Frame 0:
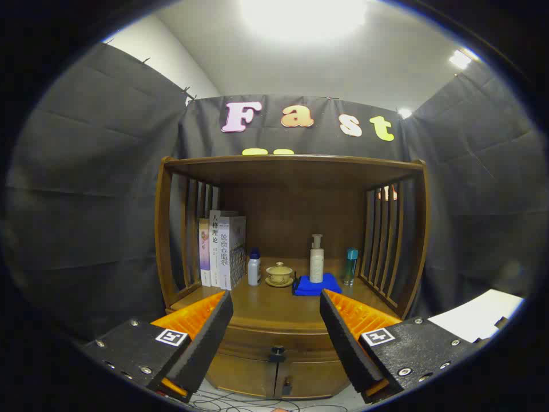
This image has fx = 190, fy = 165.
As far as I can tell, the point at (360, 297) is 422 millimeters from the camera.
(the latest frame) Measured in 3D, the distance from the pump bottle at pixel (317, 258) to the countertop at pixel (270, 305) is 220 millimeters.
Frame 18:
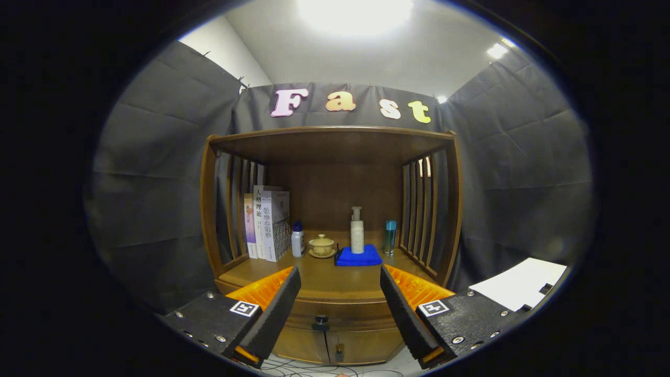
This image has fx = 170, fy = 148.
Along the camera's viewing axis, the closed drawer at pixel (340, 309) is 272 millimeters out.
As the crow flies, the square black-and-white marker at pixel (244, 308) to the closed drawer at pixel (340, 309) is 291 millimeters.
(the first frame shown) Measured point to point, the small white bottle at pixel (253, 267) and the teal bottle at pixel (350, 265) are 301 millimeters apart.
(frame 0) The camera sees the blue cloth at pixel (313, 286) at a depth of 492 millimeters.
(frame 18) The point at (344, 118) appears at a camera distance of 1107 millimeters.
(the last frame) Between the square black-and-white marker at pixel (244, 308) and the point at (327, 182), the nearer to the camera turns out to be the square black-and-white marker at pixel (244, 308).
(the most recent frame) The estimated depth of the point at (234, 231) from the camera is 397 millimeters.
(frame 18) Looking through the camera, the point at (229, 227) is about 381 millimeters away.
